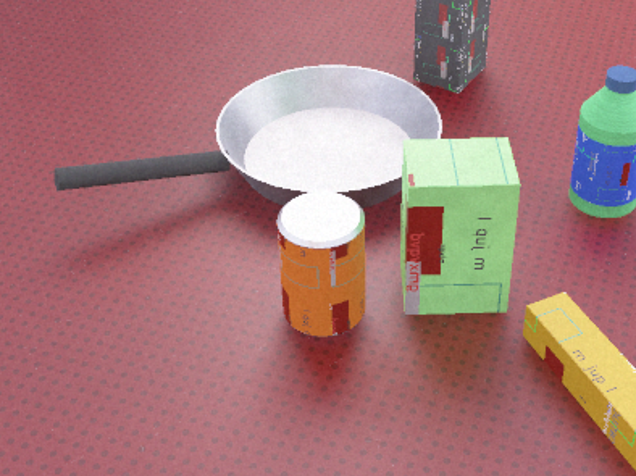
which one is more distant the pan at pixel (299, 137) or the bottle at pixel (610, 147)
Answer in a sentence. Given the pan at pixel (299, 137) and the bottle at pixel (610, 147), the farther one from the lens is the pan.
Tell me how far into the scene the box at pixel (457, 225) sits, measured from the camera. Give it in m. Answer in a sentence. Along the camera's viewing axis, the box at pixel (457, 225) is 0.852 meters out.
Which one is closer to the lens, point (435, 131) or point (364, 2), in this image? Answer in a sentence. Of point (435, 131) and point (364, 2), nearest the camera position is point (435, 131).
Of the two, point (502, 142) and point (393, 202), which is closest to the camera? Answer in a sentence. For point (502, 142) versus point (393, 202), closer to the camera is point (502, 142).
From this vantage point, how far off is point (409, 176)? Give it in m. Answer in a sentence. The distance from the camera to point (409, 176) is 0.837 meters.
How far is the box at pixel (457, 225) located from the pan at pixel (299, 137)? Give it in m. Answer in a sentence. The real-world distance between the box at pixel (457, 225) and the pan at pixel (299, 137) is approximately 0.326 meters.
